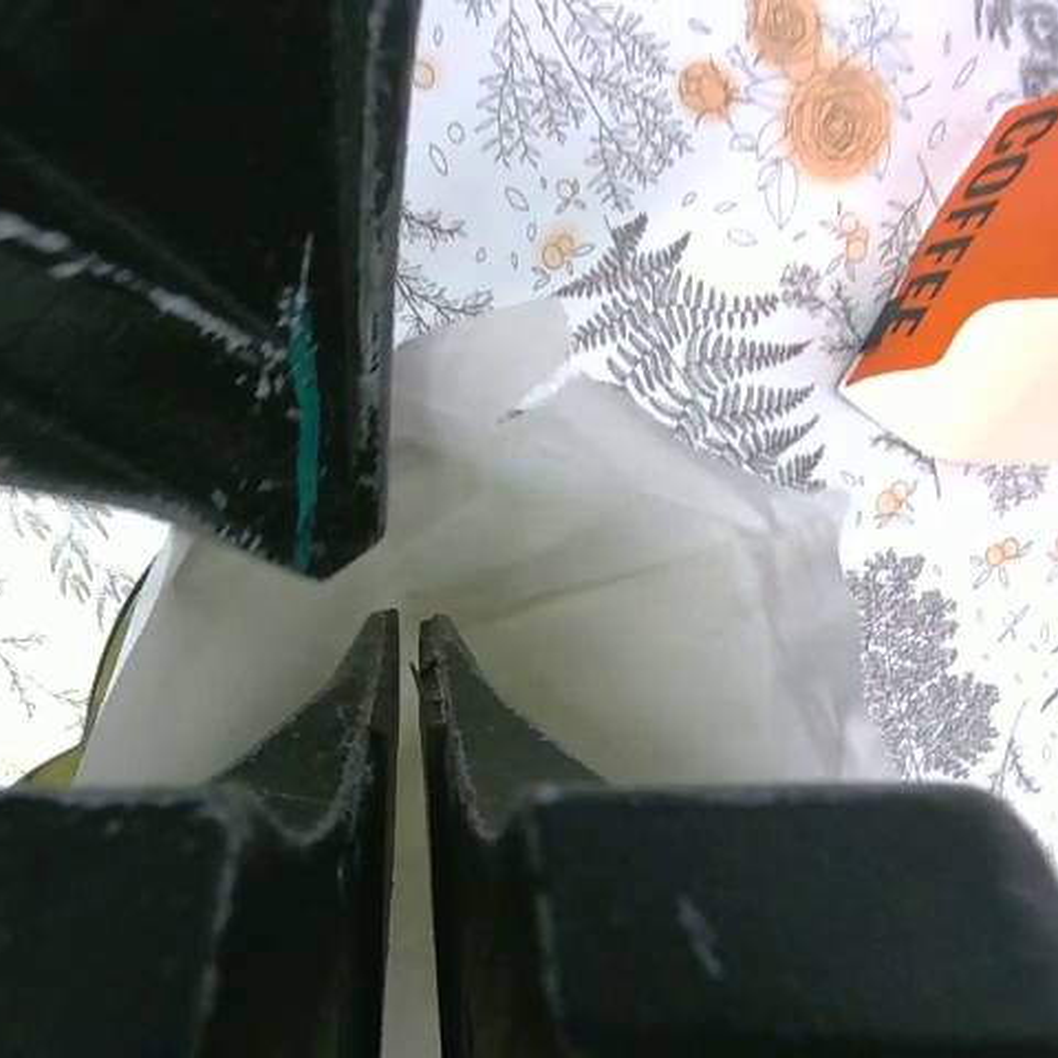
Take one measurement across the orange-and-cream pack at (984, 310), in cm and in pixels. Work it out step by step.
True span ≈ 12.4 cm
Edges: (984, 144), (984, 461)
Span in the image = 461 − 144 = 317 px
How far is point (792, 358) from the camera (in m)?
0.344
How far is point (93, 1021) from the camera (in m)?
0.029
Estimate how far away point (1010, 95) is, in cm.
33.9
